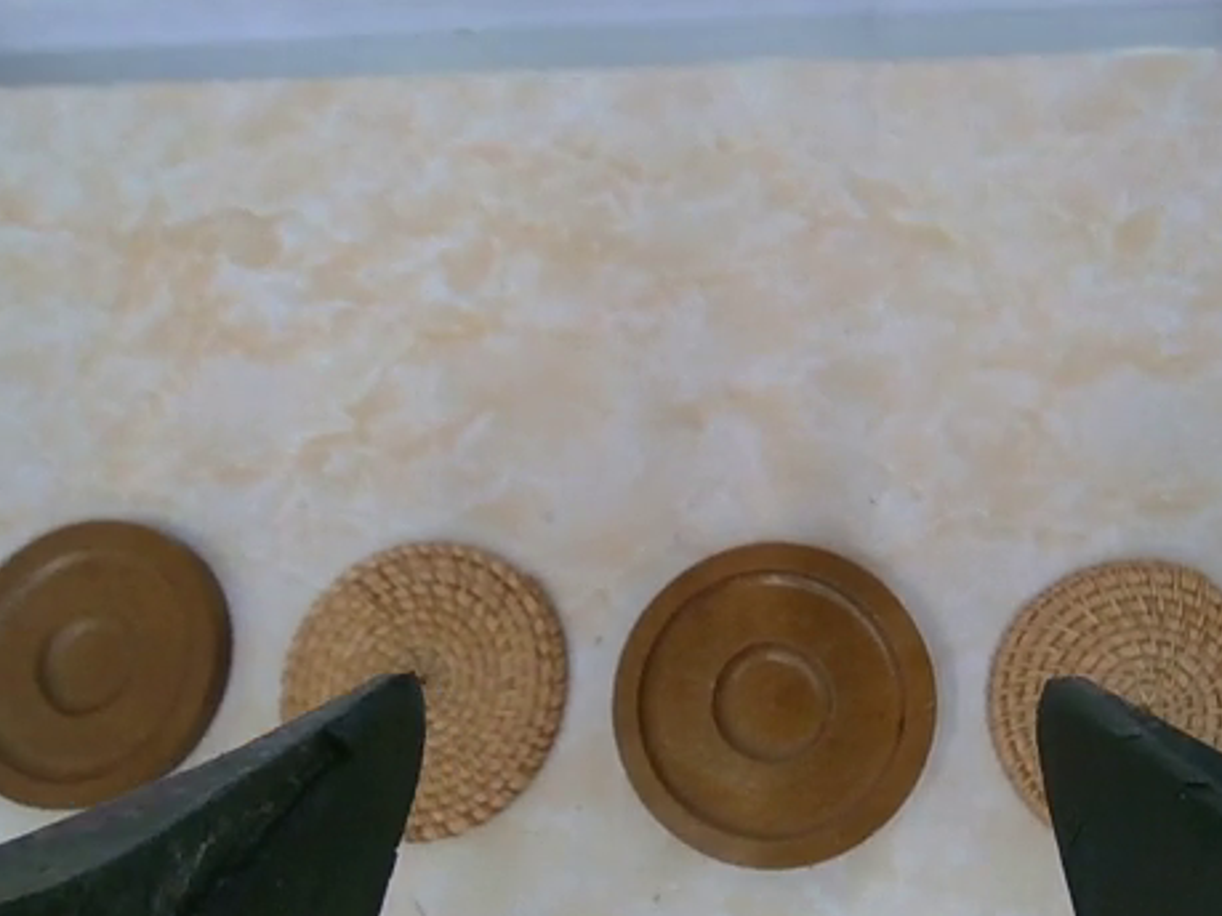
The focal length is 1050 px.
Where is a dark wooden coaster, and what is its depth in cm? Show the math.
Position in the image: (776, 672)
Edges: (776, 544), (776, 866)
Apparent size = 866 - 544 = 322 px
True size: about 10.8 cm
Depth = focal length * true size / apparent size = 1050 * 10.8 / 322 = 35.2 cm
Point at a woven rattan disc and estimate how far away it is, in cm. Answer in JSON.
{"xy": [432, 611], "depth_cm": 37.9}
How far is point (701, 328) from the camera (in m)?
0.400
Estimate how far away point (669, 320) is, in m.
0.402
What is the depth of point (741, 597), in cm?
36.2
